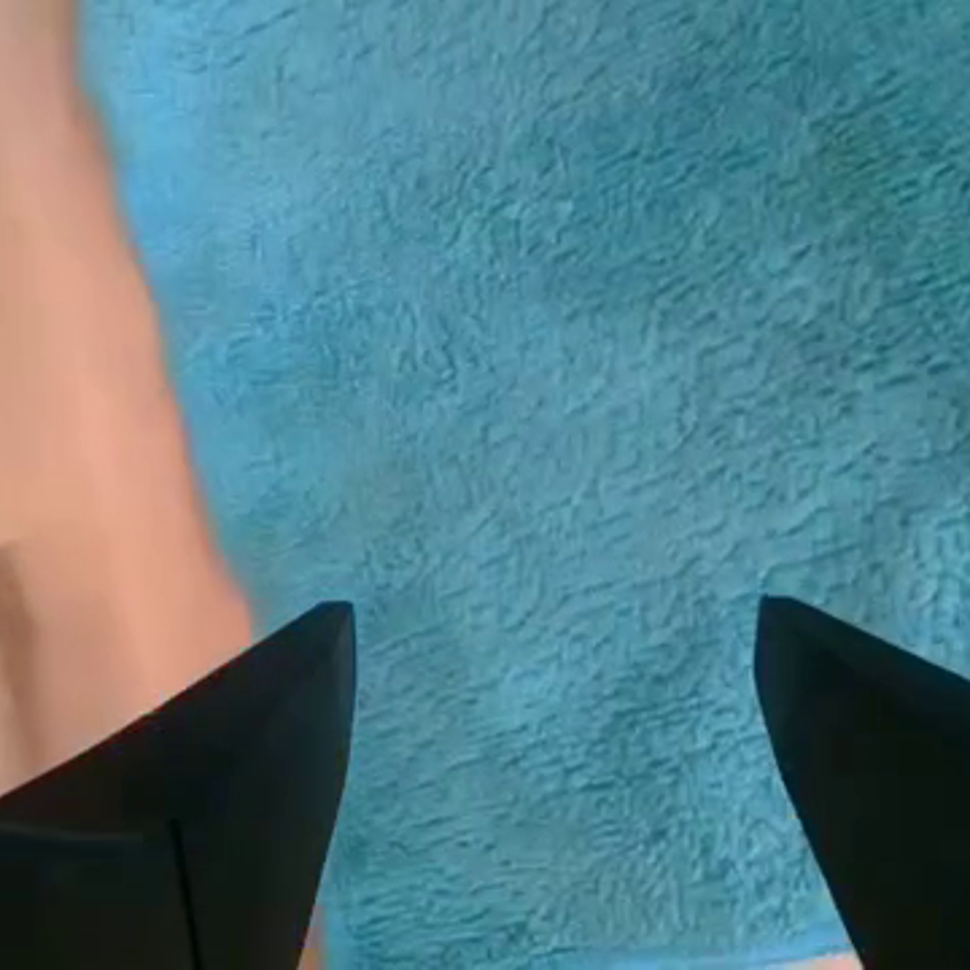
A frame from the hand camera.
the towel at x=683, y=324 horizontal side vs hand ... right
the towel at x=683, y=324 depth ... 159 mm
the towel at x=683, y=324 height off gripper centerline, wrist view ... up 28 mm
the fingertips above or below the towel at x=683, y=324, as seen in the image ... below
